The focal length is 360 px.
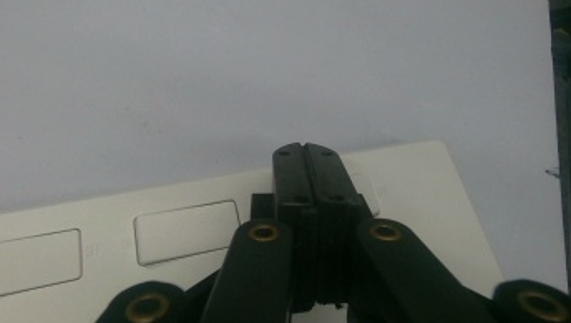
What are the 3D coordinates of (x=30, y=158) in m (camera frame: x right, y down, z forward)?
(-0.093, -0.001, 0.125)

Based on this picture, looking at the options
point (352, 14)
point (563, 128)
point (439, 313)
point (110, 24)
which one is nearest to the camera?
point (439, 313)

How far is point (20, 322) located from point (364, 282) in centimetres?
8.5

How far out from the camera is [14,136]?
12.7 centimetres

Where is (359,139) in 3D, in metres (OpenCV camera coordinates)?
(0.031, -0.009, 0.155)

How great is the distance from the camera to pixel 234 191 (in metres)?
0.110

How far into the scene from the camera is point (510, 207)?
0.155m

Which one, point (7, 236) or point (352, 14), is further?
point (352, 14)

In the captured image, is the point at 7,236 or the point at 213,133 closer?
the point at 7,236

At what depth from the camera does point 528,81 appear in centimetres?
18.6

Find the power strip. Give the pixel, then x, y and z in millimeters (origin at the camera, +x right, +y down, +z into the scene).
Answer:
(425, 194), at (46, 11, 123)

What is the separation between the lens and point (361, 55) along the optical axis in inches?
6.79

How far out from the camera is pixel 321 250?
7.7 centimetres

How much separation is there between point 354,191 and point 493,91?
136 mm

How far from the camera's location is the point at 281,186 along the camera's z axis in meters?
0.083

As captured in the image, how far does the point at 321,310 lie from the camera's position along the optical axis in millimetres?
84

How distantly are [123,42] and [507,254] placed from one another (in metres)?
0.180

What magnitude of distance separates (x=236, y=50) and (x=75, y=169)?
0.083 meters
